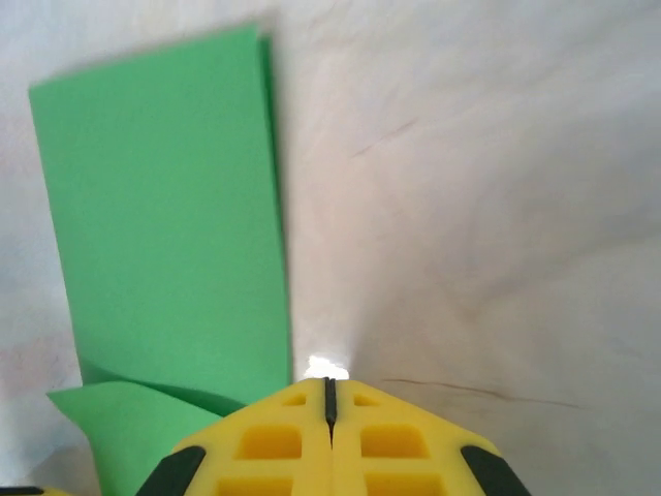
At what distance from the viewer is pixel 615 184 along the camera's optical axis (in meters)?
0.069

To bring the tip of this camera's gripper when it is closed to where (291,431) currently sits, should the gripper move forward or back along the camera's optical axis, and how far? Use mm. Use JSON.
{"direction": "back", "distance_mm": 22}

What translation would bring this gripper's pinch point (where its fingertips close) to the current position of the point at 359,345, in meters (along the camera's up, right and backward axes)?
(0.012, 0.007, -0.005)

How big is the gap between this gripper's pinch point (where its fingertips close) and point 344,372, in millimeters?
10

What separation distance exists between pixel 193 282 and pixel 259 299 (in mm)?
25

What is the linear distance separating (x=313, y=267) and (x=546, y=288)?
0.051 m

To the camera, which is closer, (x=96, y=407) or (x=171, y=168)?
(x=171, y=168)

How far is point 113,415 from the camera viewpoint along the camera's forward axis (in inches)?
6.08

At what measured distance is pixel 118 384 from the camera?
150 mm

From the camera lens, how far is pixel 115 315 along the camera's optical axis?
0.479 feet

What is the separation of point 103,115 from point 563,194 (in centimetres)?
13.5

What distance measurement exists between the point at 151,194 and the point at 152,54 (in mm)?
41

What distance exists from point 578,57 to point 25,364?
234 millimetres

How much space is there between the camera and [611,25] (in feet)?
0.216

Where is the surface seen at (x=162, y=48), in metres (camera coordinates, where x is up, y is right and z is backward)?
(0.058, -0.047, -0.115)

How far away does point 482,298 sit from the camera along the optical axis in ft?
0.270

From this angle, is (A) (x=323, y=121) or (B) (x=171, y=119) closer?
(A) (x=323, y=121)

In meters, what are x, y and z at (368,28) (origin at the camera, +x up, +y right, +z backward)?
(0.047, 0.009, -0.086)

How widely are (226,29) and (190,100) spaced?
2.2cm

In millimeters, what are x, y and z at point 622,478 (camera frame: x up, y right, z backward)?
(-43, 55, -75)

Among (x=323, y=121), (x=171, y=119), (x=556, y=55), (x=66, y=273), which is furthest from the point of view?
(x=66, y=273)

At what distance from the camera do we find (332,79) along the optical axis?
91 millimetres

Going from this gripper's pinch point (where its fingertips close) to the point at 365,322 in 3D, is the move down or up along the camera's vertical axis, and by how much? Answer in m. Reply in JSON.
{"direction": "up", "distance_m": 0.018}

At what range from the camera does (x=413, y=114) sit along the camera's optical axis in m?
0.084

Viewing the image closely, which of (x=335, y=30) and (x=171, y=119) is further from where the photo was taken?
(x=171, y=119)

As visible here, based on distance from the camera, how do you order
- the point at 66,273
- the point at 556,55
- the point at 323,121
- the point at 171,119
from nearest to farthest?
the point at 556,55 < the point at 323,121 < the point at 171,119 < the point at 66,273

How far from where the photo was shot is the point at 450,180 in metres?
0.082
